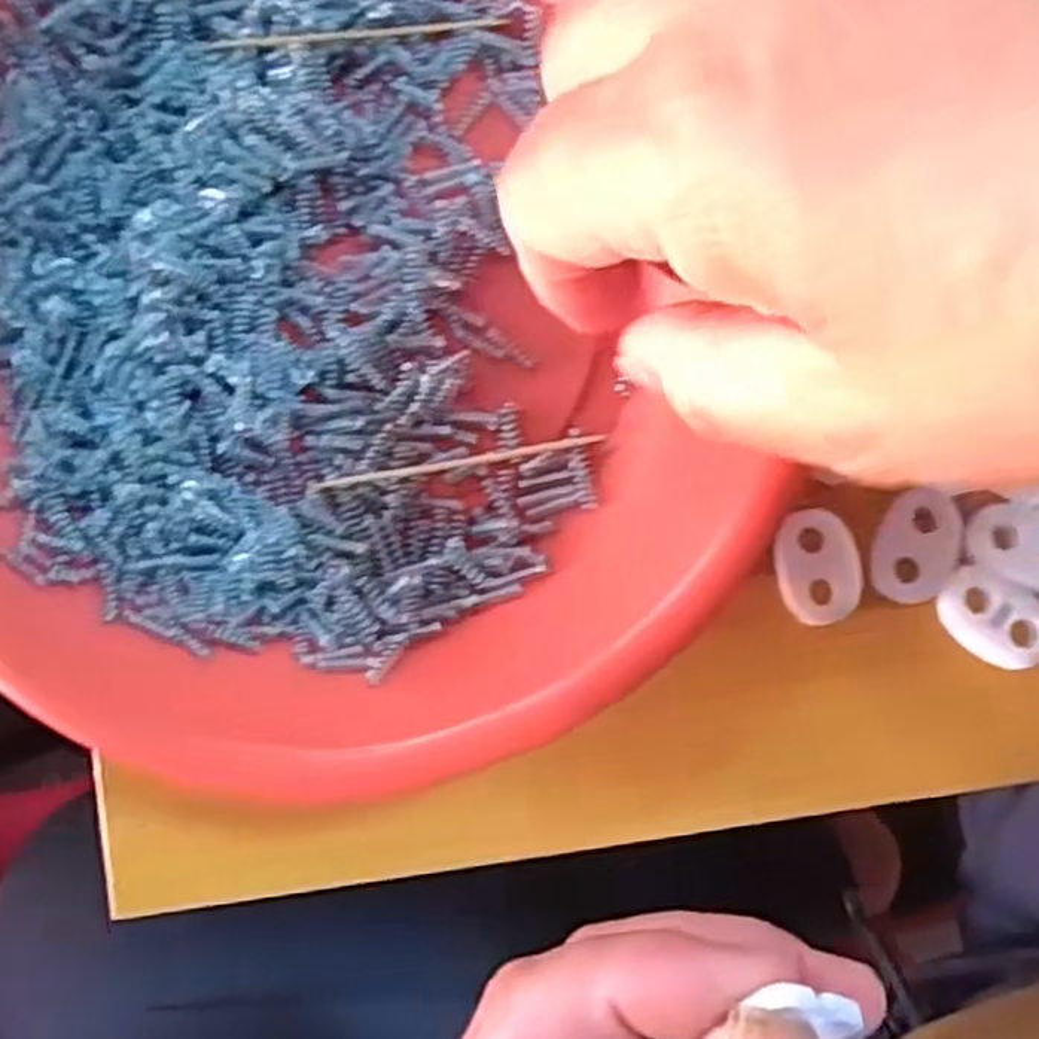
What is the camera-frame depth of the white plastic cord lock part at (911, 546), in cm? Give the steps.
Opposite edges: (916, 488), (916, 604)
True size parallel to the image plane ≈ 2.2 cm
Size in the image = 604 - 488 = 116 px
Focal length ≈ 1020 px
Depth = focal length × true size / size in the image = 1020 × 2.2 / 116 = 19.3 cm
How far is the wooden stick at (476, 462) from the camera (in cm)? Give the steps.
Opposite edges: (311, 489), (607, 438)
True size parallel to the image plane ≈ 6.1 cm
Size in the image = √((607 - 311)² + (489 - 438)²) = 300 px
Depth = focal length × true size / size in the image = 1020 × 6.1 / 300 = 20.7 cm
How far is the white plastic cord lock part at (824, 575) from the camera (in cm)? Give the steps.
Opposite edges: (818, 508), (818, 627)
True size parallel to the image plane ≈ 2.3 cm
Size in the image = 627 - 508 = 119 px
Depth = focal length × true size / size in the image = 1020 × 2.3 / 119 = 19.7 cm
